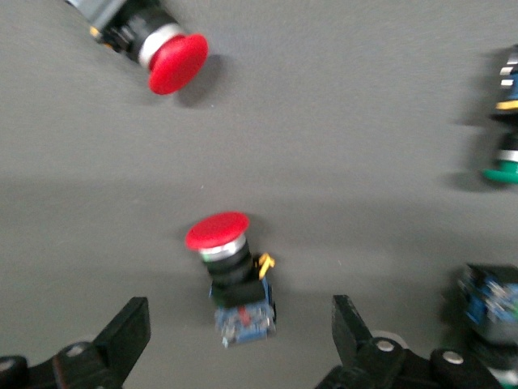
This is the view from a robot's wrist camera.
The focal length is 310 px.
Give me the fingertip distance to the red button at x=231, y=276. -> 1.0 inches
